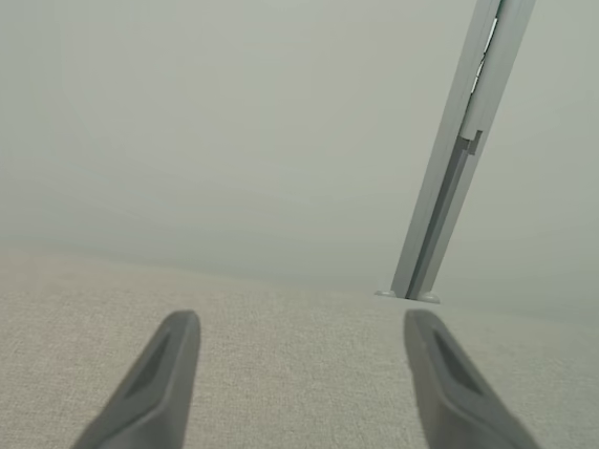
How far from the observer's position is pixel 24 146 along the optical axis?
2.235 ft

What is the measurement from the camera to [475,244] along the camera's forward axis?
783 millimetres

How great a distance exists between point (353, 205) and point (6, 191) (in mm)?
470

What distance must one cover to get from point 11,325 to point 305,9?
48.0 cm

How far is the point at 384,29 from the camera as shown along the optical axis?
64.9 cm

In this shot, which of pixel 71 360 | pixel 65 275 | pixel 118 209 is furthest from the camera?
pixel 118 209

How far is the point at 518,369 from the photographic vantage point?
0.394m

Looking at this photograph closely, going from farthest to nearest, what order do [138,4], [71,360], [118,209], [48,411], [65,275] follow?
1. [118,209]
2. [138,4]
3. [65,275]
4. [71,360]
5. [48,411]

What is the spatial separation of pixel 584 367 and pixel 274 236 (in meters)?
0.438

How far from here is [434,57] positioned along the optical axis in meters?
0.663

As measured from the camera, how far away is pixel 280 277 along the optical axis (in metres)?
0.769

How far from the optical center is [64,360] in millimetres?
319

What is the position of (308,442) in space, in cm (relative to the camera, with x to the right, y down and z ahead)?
(0.5, 12.1, 28.2)

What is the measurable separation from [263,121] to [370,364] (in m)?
0.408

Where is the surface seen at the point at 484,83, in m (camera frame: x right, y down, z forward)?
(0.243, -0.187, 0.692)

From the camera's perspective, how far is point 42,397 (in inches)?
11.26

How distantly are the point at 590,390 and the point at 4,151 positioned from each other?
71.1 centimetres

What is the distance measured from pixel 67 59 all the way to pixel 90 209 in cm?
19.6

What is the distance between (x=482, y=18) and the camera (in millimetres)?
654

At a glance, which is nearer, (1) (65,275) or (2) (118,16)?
(1) (65,275)

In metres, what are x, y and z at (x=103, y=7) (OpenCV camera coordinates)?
(-0.232, -0.255, 0.624)

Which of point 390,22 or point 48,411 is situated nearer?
point 48,411

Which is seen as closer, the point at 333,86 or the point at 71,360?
the point at 71,360
